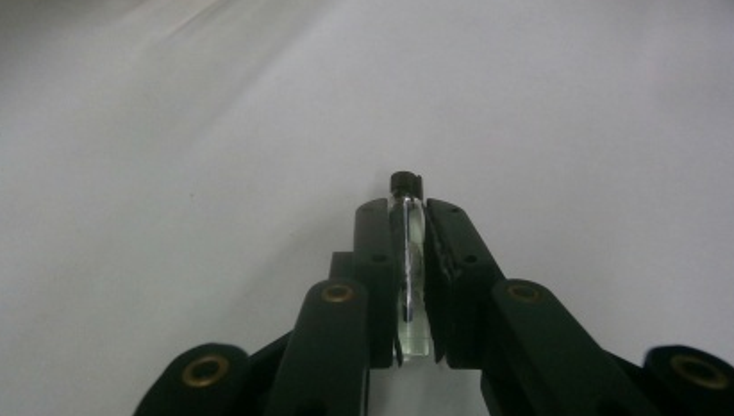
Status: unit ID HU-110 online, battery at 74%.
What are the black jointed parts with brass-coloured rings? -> Robot gripper fingers
What's the length of the vector from point (675, 86) to the bare white counter at (168, 174) in cm? -> 21.2
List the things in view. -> Gripper, small clear tube with dark cap, pale surface
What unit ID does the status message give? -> HU-110
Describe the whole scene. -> A black gripper holds a small clear tube with a dark cap between its two fingers. Behind it is a plain pale surface with soft shadows and nothing else on it.
